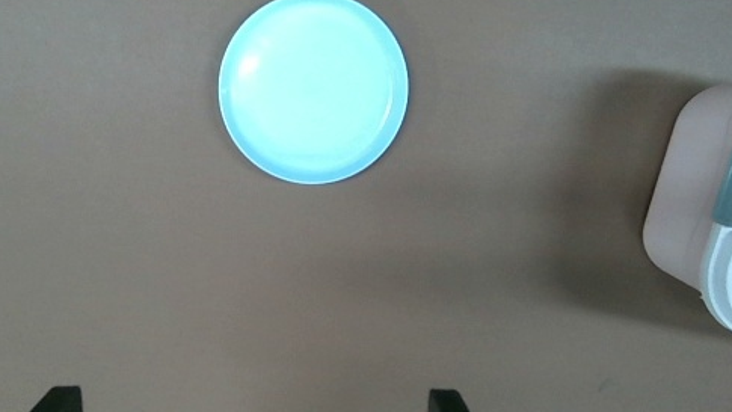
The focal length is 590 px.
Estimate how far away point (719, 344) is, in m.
0.633
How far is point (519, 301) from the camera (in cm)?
62.7
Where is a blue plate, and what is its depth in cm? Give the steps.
Location: (311, 70)
Opposite edges: (219, 88), (408, 88)
Apparent size = 408 − 219 = 189 px
True size ≈ 18.6 cm
Depth = focal length × true size / apparent size = 590 × 18.6 / 189 = 58.1 cm
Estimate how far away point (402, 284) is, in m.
0.624
